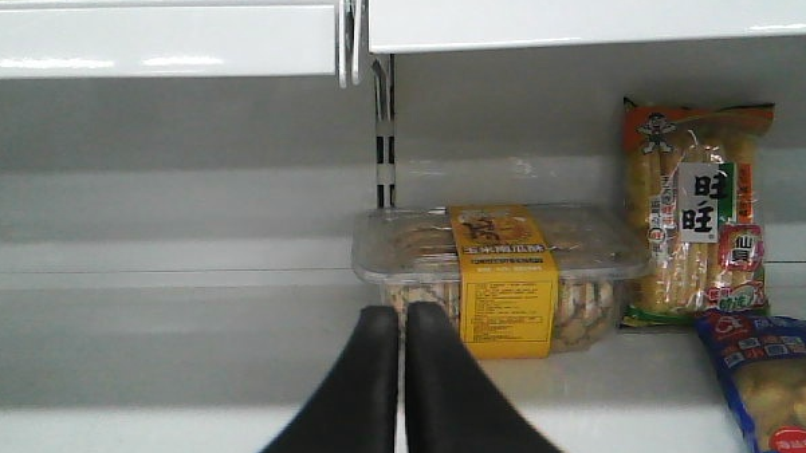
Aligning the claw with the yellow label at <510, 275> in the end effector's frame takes 0.09 meters to the right and 0.17 meters down.
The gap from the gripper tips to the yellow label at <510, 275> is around 0.39 meters.
